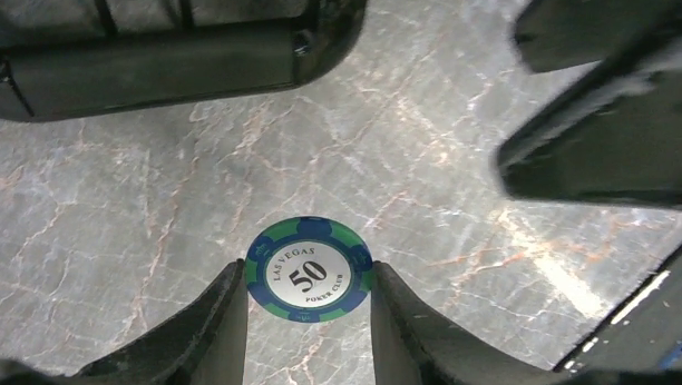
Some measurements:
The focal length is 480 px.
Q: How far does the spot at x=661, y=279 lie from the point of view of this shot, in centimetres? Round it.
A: 29
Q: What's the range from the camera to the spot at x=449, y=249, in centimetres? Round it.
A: 24
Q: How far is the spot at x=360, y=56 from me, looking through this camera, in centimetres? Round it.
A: 20
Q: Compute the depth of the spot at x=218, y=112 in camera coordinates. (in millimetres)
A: 187
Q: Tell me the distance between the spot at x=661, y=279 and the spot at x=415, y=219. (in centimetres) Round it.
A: 17
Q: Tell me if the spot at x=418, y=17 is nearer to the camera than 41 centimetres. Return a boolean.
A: true
